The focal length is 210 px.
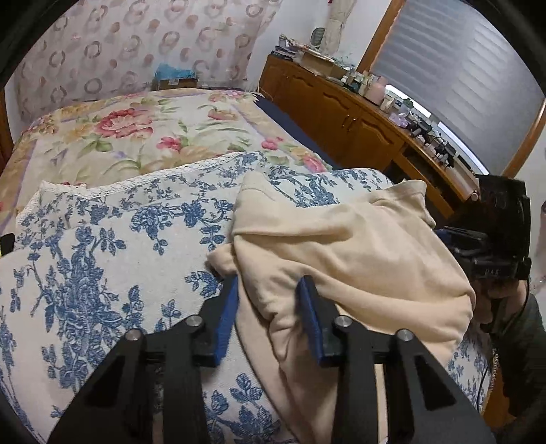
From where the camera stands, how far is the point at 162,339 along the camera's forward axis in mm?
65

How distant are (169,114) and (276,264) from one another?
0.914 metres

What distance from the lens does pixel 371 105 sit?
3.811ft

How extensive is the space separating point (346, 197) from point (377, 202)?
46 millimetres

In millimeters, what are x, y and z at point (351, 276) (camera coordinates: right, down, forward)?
(51, 32, 124)

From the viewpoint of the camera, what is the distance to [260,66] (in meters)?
1.603

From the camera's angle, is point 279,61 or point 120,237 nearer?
point 120,237

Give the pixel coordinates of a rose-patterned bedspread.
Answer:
[137, 137]

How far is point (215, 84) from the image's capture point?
151.5 centimetres

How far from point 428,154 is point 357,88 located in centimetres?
82.7

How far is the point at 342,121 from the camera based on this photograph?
4.074 feet

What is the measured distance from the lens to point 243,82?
5.381ft

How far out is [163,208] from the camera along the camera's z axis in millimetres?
145

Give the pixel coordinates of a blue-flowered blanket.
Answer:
[85, 273]

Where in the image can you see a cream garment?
(341, 260)

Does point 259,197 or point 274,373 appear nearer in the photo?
point 274,373

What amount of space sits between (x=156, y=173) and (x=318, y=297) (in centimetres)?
55.0

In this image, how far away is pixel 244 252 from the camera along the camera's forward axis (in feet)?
0.411

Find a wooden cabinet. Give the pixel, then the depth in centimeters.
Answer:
(341, 116), 123.0 centimeters

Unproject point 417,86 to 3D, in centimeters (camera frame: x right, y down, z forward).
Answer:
(114.0, -109.3, 104.5)

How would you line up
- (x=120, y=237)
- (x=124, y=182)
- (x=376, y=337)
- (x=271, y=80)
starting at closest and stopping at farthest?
(x=376, y=337) < (x=120, y=237) < (x=124, y=182) < (x=271, y=80)
